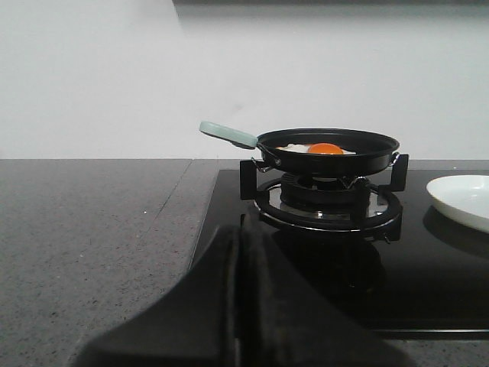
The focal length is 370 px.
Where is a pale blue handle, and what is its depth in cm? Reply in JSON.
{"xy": [241, 139], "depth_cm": 37.9}
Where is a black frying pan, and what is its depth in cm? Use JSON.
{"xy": [283, 160], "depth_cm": 39.7}
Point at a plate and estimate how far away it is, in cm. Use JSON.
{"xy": [461, 196], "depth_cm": 49.5}
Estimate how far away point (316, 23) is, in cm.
68.1
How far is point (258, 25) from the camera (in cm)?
68.2
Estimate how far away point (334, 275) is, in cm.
31.9
